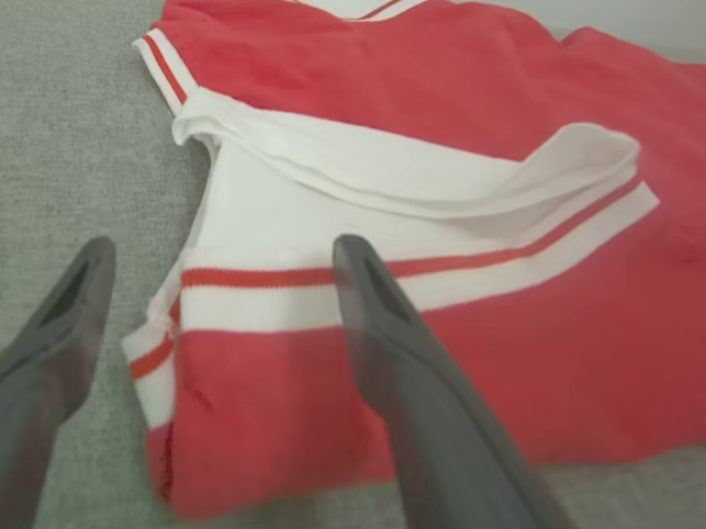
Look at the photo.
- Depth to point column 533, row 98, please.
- 10.6 inches
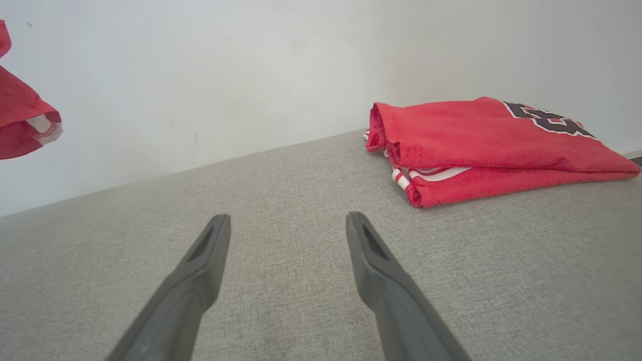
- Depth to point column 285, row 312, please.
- 6.9 inches
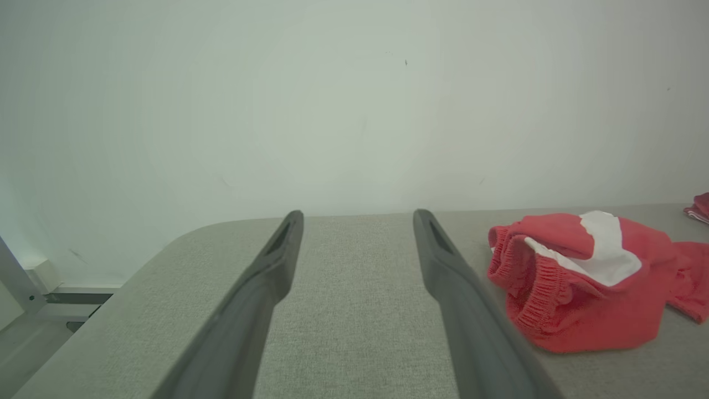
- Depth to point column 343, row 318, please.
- 10.4 inches
